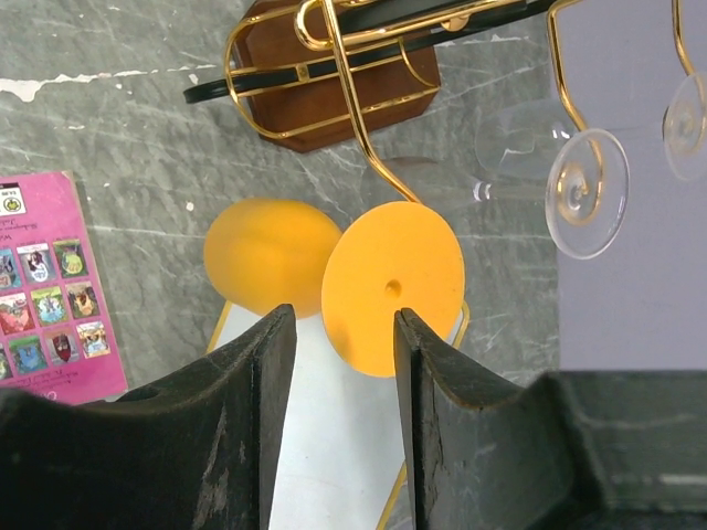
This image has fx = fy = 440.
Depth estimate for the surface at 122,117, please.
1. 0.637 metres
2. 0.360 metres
2
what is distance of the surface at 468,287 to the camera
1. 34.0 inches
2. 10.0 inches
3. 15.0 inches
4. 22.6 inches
4
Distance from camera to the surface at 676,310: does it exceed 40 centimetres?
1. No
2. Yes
2
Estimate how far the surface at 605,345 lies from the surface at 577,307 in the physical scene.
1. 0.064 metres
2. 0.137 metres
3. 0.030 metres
1
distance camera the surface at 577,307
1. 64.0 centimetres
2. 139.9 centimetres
1
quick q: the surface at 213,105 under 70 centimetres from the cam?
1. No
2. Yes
2
